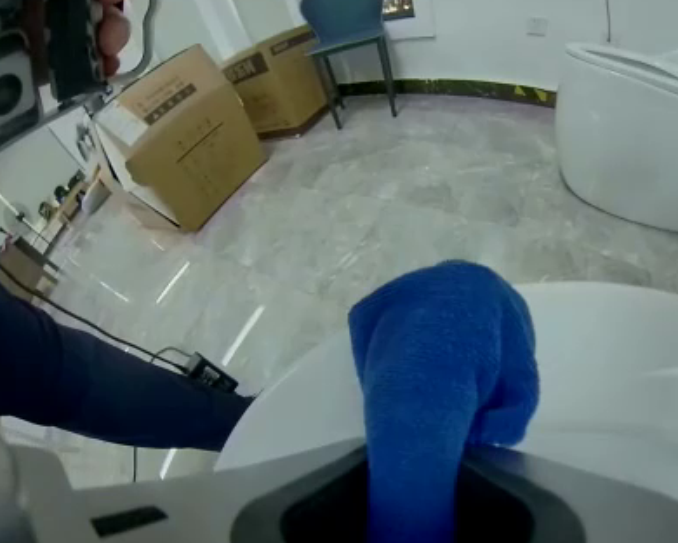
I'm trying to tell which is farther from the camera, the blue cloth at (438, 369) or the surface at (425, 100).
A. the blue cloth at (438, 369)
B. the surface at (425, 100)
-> B
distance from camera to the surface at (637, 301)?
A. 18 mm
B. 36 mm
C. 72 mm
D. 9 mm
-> C
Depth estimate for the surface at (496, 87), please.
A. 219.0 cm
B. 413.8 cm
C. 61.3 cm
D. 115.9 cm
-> D
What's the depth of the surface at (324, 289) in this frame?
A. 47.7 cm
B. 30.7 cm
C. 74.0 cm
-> C
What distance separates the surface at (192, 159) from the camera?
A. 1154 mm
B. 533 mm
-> A
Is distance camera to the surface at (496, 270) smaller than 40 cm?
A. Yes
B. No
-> B
